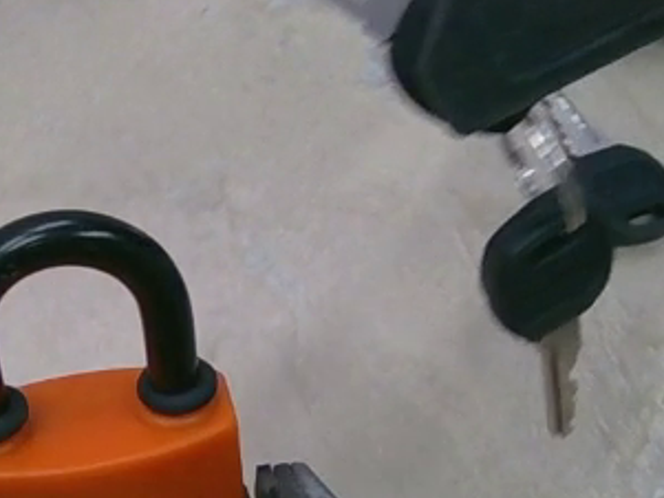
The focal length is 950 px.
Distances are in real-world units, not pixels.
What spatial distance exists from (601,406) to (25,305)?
0.137 meters

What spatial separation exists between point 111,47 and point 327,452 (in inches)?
5.08

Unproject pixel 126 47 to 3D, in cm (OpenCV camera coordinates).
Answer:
(-5.8, -5.6, 26.4)

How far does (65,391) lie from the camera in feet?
0.420

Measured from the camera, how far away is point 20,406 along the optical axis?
12.0 cm

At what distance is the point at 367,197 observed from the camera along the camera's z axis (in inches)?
9.87

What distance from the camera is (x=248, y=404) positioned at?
0.704ft

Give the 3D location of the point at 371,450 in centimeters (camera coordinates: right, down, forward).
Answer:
(0.8, 4.5, 21.4)

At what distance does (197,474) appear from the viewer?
0.123 m

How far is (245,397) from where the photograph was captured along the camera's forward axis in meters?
0.215

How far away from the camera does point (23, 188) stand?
23.4cm

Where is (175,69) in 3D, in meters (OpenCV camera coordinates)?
(-0.044, -0.049, 0.263)

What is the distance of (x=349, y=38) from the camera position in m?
0.279

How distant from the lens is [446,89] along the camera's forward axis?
0.145m

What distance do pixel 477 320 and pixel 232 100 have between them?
3.45 inches

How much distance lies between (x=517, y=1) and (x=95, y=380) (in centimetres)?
7.7

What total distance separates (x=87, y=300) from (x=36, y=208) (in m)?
0.030
